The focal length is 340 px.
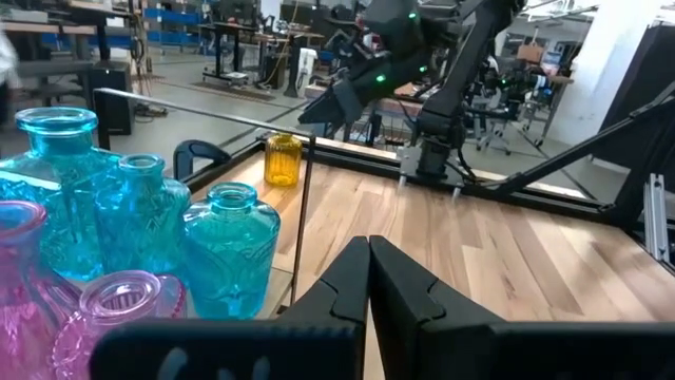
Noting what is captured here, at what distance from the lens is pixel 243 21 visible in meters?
5.024

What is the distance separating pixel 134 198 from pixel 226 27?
18.275 ft

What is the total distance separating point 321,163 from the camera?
0.727 metres

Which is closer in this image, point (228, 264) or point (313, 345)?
point (313, 345)

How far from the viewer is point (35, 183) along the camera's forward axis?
0.220 meters

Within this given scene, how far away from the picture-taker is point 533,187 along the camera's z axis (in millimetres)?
713

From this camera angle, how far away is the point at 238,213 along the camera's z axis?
23.0 centimetres

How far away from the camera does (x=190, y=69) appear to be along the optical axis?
208.31 inches

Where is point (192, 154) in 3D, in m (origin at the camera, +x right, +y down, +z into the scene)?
(-0.261, -0.068, 0.605)

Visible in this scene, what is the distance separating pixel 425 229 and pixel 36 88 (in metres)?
4.152

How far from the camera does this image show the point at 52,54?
3.142 metres

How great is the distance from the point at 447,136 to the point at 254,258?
0.502 metres

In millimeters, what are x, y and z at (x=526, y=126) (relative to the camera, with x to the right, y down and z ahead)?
(2568, -918, 4662)

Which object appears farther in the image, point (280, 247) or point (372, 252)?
point (280, 247)

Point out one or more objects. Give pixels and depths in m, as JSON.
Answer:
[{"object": "teal vases", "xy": [228, 248], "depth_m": 0.219}]

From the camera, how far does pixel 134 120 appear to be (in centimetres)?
346.4

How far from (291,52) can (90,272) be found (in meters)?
5.296
